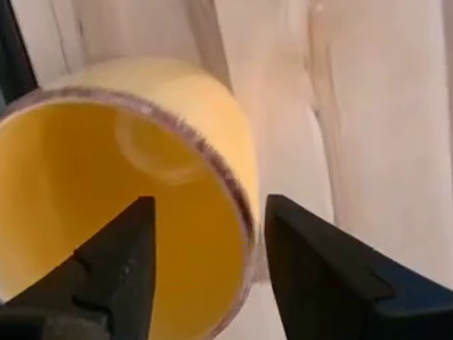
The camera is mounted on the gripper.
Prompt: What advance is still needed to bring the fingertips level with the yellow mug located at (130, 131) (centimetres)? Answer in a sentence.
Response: Ignoring sideways offset, the yellow mug is ahead of the fingertips along the gripper's axis by 10.8 cm.

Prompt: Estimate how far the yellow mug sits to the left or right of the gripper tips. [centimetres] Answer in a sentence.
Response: Relative to the jaws, the side-to-side position of the yellow mug is 2.9 cm to the left.

